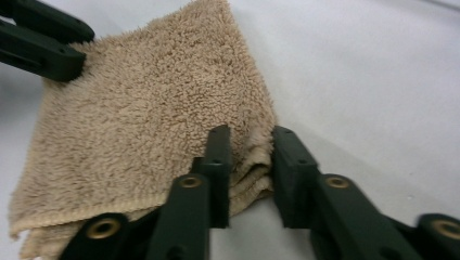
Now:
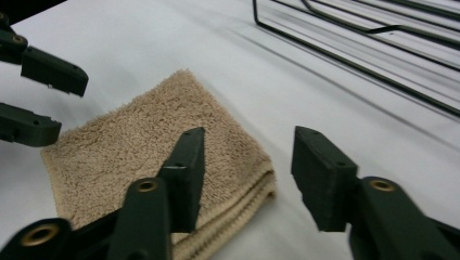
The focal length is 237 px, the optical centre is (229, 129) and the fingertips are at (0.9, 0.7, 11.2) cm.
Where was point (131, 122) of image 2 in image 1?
[139, 50]
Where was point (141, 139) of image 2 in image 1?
[141, 73]
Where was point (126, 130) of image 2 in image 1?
[130, 58]
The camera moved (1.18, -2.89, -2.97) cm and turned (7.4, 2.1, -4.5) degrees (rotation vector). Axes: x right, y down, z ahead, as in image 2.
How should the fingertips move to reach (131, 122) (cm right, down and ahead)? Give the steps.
Same point in image 1: (139, 50)
Lens distortion: small
With the camera's turn undone = (139, 50) rotated by (-7.4, -2.1, 4.5) degrees = (138, 75)
Parallax in y = 75 − 122 = -47 px
Pixels from centre = 75 − 129 = -54 px
Depth = (focal length × move down − pixels from centre × move ahead) / parallax = (237 × (-2.89) − (-54) × (-2.97)) / (-47) = (-684.93 − 160.38) / (-47) = -845.31 / (-47) = 18.0 cm
Right of the camera = (x − centre x) × depth / focal length = (131 − 229) × 18.0 / 237 = -7.4 cm
Down from the camera = (y − centre y) × depth / focal length = (122 − 129) × 18.0 / 237 = -0.5 cm
From the fingertips = (right, down, depth) − fingertips = (-7.4, -0.5, 18.0) − (0.9, 0.7, 11.2) = (-8.3, -1.2, 6.8) cm
Would closing now pinch that exact spot? no
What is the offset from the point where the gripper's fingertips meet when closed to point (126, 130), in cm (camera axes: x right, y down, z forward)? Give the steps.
Same point in image 1: (130, 58)
Lens distortion: small
With the camera's turn undone = (130, 58) rotated by (-7.4, -2.1, 4.5) degrees = (128, 82)
Parallax in y = 82 − 130 = -48 px
Pixels from centre = 82 − 129 = -47 px
Depth = (focal length × move down − pixels from centre × move ahead) / parallax = (237 × (-2.89) − (-47) × (-2.97)) / (-48) = (-684.93 − 139.59) / (-48) = -824.52 / (-48) = 17.2 cm
Right of the camera = (x − centre x) × depth / focal length = (126 − 229) × 17.2 / 237 = -7.5 cm
Down from the camera = (y − centre y) × depth / focal length = (130 − 129) × 17.2 / 237 = 0.1 cm
From the fingertips = (right, down, depth) − fingertips = (-7.5, 0.1, 17.2) − (0.9, 0.7, 11.2) = (-8.4, -0.6, 6.0) cm
Would closing now pinch that exact spot? no
